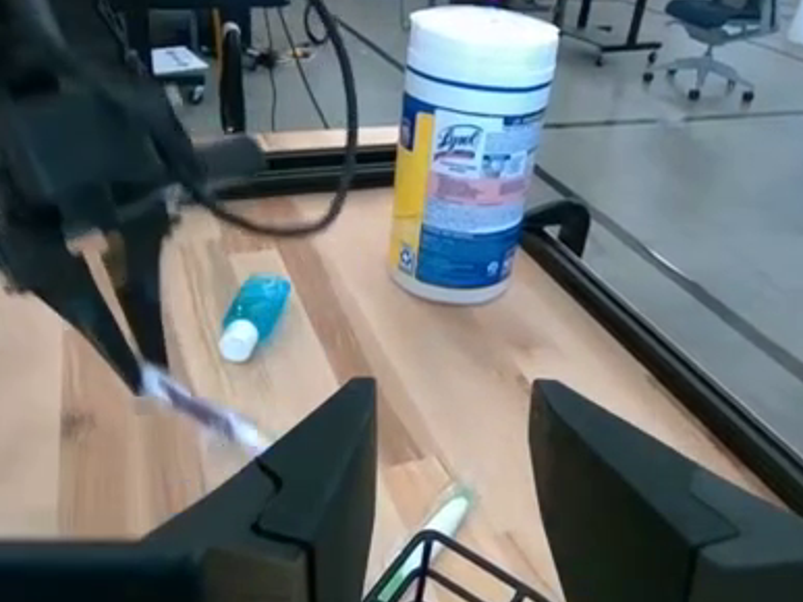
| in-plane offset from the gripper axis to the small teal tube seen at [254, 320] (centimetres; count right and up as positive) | -11.0, -13.5 |
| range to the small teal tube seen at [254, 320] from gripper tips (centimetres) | 39.4 |
